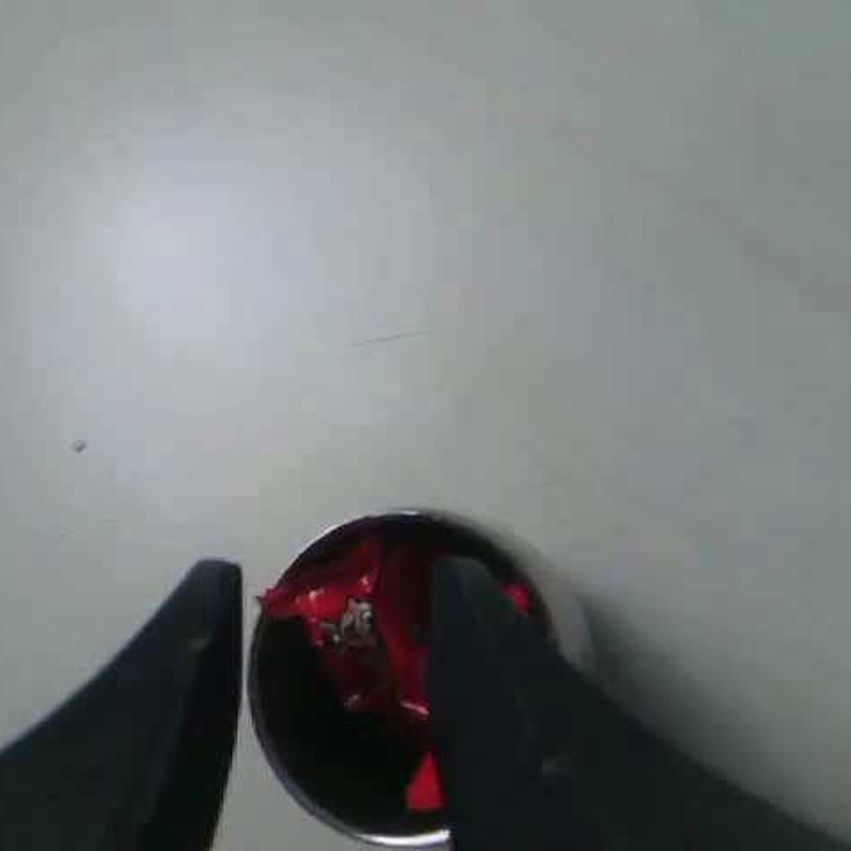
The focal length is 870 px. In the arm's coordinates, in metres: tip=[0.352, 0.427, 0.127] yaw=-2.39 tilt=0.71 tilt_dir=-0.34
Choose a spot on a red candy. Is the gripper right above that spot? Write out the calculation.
Red candy: at (355, 624)
Where the gripper would land: (510, 624)
Offset right in the picture ~ -0.020 m
Offset up in the picture ~ -0.001 m
Picture right, in the arm's axes = (cos(yaw), sin(yaw)) = (cos(-2.39), sin(-2.39)) = (-0.731, -0.683)
Picture up, in the arm's axes = (-sin(yaw), cos(yaw)) = (0.683, -0.731)
Move = offset right * picture right + offset up * picture up = -0.020 * (-0.731, -0.683) + (-0.001) * (0.683, -0.731) = (0.014, 0.014) m
New position = tip + move = (0.352, 0.427) + (0.014, 0.014) = (0.366, 0.441) m
Length of the move = sqrt(0.014**2 + 0.014**2) = 0.01980 m
Lined up (within 0.02 m)? 0.01980 < 0.02, so yes
